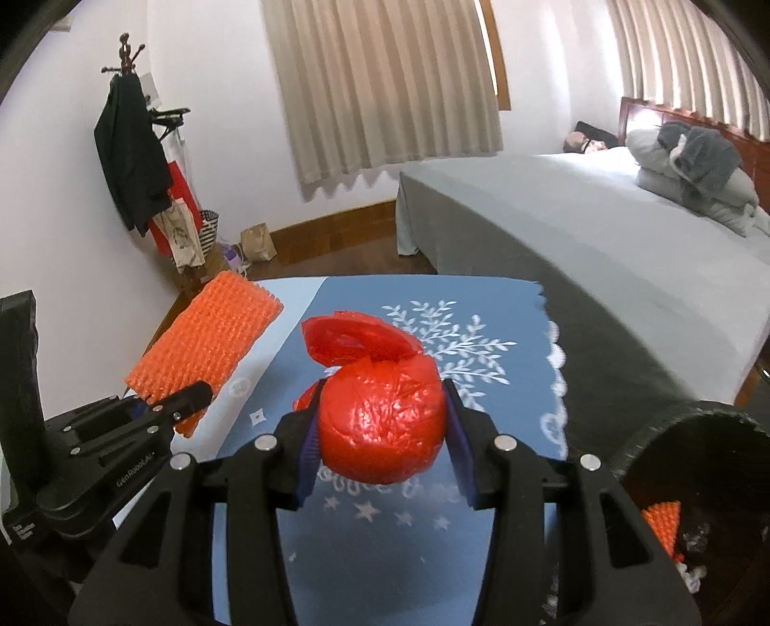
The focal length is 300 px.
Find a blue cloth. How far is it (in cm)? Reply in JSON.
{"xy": [433, 530], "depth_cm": 17.0}
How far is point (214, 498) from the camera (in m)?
0.060
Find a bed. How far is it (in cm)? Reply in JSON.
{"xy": [578, 212], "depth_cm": 68.3}
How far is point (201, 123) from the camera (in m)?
1.401
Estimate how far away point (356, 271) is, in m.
1.684
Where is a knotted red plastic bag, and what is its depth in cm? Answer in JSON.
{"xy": [380, 429], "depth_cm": 9.0}
